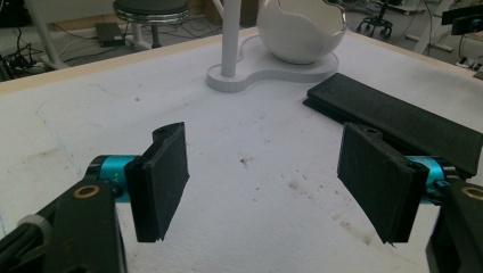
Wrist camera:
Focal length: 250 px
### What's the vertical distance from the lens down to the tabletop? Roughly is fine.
approximately 0.17 m

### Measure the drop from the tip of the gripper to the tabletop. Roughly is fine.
approximately 0.09 m

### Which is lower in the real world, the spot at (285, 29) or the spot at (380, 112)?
the spot at (380, 112)

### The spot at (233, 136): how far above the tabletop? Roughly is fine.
approximately 0.00 m

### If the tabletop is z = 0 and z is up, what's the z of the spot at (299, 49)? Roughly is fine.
approximately 0.05 m

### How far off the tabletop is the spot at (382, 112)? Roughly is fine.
approximately 0.02 m

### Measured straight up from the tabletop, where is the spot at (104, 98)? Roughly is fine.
approximately 0.00 m

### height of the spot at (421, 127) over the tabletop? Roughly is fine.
approximately 0.02 m

